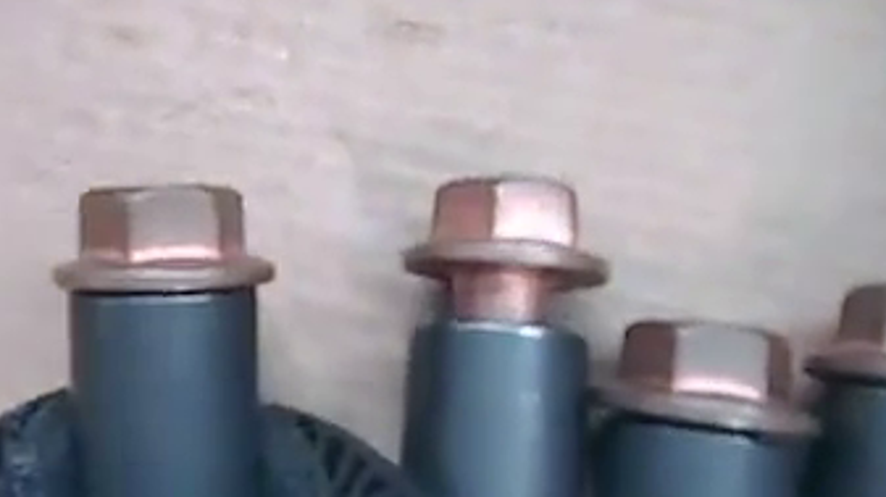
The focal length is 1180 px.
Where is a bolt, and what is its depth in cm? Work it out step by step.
Pixel: (503, 245)
Edges: (408, 251), (584, 251)
Apparent size = 584 - 408 = 176 px
Real size ≈ 1.8 cm
Depth = focal length · real size / apparent size = 1180 · 1.8 / 176 = 12.1 cm
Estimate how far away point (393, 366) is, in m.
0.14
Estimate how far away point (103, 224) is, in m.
0.11
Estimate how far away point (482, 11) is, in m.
0.15
